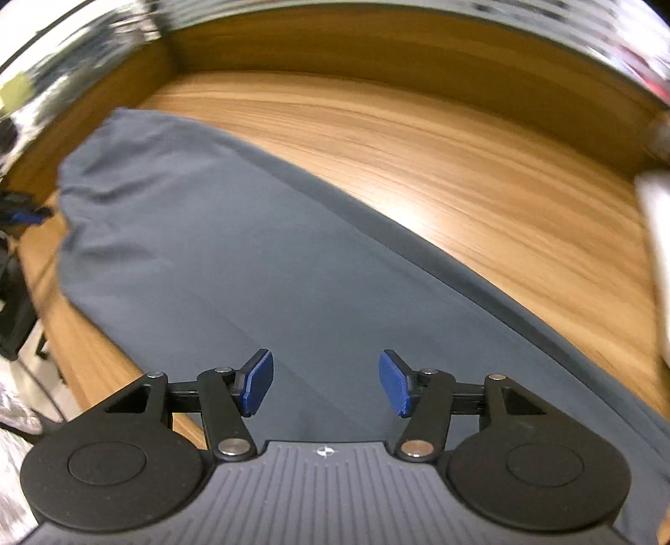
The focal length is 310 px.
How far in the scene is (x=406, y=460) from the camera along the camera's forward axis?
54 millimetres

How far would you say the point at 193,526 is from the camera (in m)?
0.034

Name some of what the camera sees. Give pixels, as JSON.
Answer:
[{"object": "trousers", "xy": [251, 252]}]

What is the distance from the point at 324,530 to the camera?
3.7 centimetres

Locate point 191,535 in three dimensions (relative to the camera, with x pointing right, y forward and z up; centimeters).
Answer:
(-2.2, 3.2, -3.7)

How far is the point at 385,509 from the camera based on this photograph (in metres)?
0.041

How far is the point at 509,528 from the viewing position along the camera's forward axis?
33mm

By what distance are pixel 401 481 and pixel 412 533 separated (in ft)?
0.041

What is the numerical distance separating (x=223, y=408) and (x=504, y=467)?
67 millimetres

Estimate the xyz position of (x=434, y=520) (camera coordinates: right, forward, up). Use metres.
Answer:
(0.015, 0.038, -0.037)

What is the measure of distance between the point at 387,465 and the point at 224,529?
3.2 centimetres

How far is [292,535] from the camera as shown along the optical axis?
0.117 feet

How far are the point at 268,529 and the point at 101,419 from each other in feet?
0.167

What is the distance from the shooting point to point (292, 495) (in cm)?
4.4

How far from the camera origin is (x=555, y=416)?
0.060 metres
